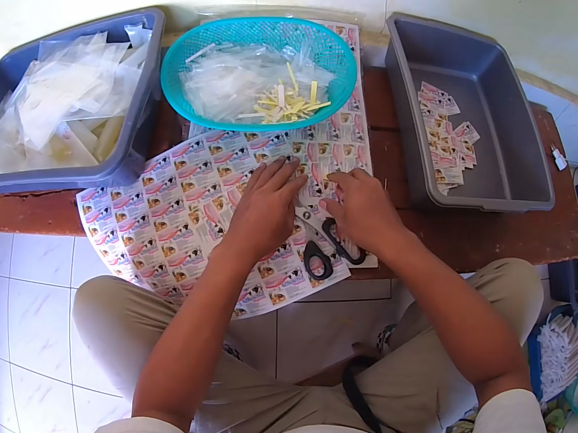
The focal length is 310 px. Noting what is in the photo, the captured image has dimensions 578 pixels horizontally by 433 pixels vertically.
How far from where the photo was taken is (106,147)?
1.406 ft

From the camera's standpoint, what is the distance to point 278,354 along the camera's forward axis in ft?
2.37

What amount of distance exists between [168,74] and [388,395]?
0.63 meters

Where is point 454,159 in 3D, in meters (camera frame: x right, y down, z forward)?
(0.323, -0.109, 0.529)

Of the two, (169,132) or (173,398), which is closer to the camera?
(173,398)

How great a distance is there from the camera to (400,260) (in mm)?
350

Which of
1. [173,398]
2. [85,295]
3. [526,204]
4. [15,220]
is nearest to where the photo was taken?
[173,398]

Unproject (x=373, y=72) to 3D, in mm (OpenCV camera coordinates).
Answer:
(184, -307, 589)

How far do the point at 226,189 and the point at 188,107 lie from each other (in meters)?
0.15

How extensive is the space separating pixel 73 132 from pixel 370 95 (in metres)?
0.55

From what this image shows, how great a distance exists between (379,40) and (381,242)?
0.47 m

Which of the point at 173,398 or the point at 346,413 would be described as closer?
the point at 173,398

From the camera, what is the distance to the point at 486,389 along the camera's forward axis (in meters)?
0.28

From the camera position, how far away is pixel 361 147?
1.745 ft

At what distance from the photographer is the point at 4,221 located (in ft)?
1.53

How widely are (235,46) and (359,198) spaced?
0.36m

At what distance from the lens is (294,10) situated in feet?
1.65

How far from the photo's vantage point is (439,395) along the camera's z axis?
35.8 cm

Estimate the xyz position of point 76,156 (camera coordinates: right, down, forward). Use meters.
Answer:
(-0.346, -0.100, 0.410)

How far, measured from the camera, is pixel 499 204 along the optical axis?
405 millimetres

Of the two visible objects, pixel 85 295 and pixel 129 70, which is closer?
pixel 85 295

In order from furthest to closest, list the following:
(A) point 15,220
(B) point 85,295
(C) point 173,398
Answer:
(A) point 15,220
(B) point 85,295
(C) point 173,398

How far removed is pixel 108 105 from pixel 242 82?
0.23 meters
